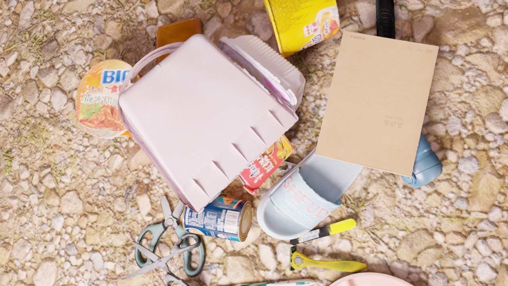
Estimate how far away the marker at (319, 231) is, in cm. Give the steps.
Opposite edges: (290, 242), (355, 222)
Physical size parallel to the image plane ≈ 12.1 cm
Size in the image = sqrt((355 - 290)^2 + (242 - 222)^2) = 68 px
Focal length ≈ 360 px
Distance = focal length * physical size / size in the image = 360 * 12.1 / 68 = 64.1 cm
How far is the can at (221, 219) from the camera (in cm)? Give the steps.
Opposite edges: (183, 211), (251, 222)
Physical size parallel to the image plane ≈ 12.6 cm
Size in the image = sqrt((251 - 183)^2 + (222 - 211)^2) = 69 px
Distance = focal length * physical size / size in the image = 360 * 12.6 / 69 = 65.7 cm
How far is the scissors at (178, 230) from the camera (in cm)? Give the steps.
Opposite edges: (163, 196), (193, 276)
Physical size parallel to the image plane ≈ 17.3 cm
Size in the image = sqrt((193 - 163)^2 + (276 - 196)^2) = 85 px
Distance = focal length * physical size / size in the image = 360 * 17.3 / 85 = 73.3 cm
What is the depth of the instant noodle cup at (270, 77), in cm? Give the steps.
Opposite edges: (223, 36), (300, 104)
Physical size parallel to the image plane ≈ 18.1 cm
Size in the image = sqrt((300 - 223)^2 + (104 - 36)^2) = 103 px
Distance = focal length * physical size / size in the image = 360 * 18.1 / 103 = 63.3 cm
